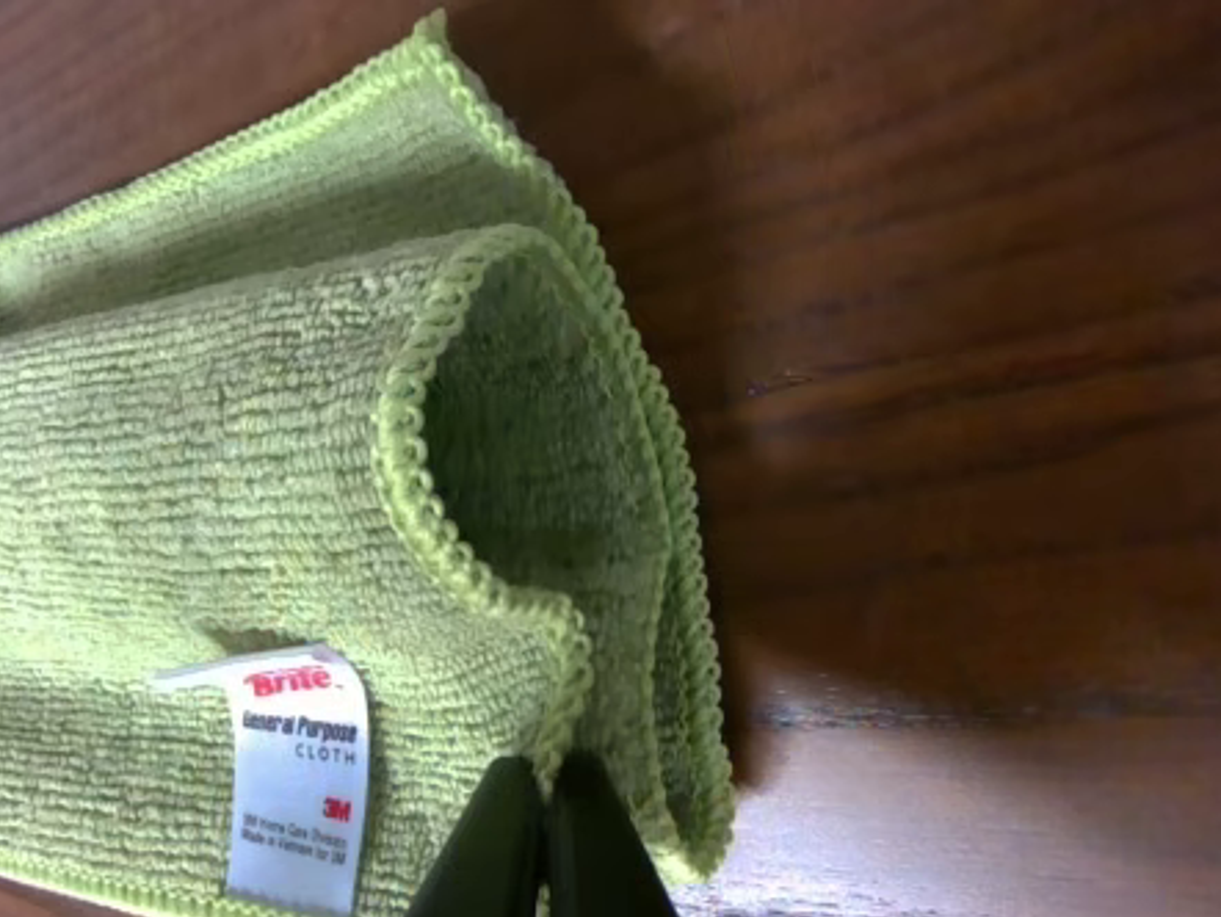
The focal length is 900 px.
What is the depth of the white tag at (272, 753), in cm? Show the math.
Physical size ≈ 3.8 cm
Endpoints: (251, 656), (307, 913)
Size in the image = √((307 - 251)² + (913 - 656)²) = 263 px
Distance = focal length · physical size / size in the image = 900 · 3.8 / 263 = 13.0 cm
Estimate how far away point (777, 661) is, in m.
0.111
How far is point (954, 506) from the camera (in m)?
0.100
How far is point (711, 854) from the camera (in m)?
0.107
